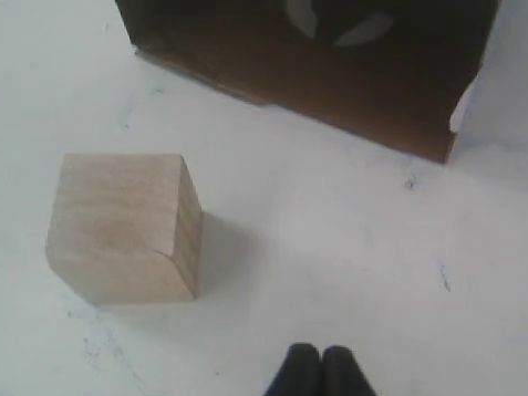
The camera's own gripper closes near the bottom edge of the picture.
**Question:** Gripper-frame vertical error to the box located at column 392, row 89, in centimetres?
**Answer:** Up: 4.0 cm

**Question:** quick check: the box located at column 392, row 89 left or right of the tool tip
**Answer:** Right

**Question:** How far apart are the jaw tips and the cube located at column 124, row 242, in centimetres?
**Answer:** 16.2 cm

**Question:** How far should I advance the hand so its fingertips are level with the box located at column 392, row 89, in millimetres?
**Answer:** 275 mm

